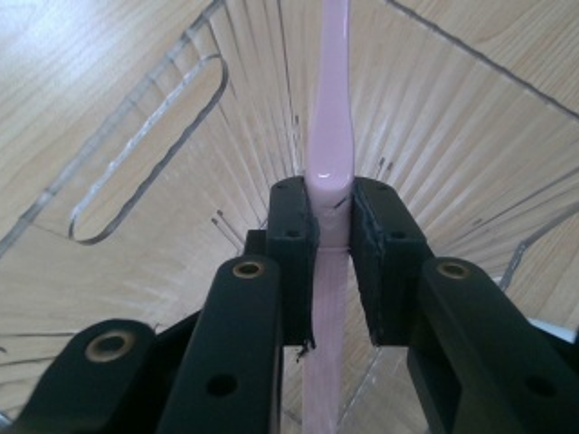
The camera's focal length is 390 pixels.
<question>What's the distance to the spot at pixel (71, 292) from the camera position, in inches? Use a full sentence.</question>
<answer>Seen from the camera, the spot at pixel (71, 292) lies at a depth of 7.3 in.</answer>
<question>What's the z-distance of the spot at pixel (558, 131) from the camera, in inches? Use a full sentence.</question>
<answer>The distance from the camera to the spot at pixel (558, 131) is 7.8 in.</answer>
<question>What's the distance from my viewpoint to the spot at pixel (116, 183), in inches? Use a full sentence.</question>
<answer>Measured from the camera, the spot at pixel (116, 183) is 8.0 in away.</answer>
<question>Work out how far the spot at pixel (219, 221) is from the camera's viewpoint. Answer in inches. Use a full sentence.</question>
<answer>Looking through the camera, the spot at pixel (219, 221) is about 7.6 in away.</answer>
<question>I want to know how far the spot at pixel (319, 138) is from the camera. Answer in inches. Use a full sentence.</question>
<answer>The spot at pixel (319, 138) has a depth from the camera of 4.1 in.</answer>
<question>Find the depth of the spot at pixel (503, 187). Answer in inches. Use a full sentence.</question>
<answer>The distance between the lens and the spot at pixel (503, 187) is 7.5 in.</answer>
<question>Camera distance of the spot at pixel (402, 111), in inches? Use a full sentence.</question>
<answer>The depth of the spot at pixel (402, 111) is 8.1 in.</answer>
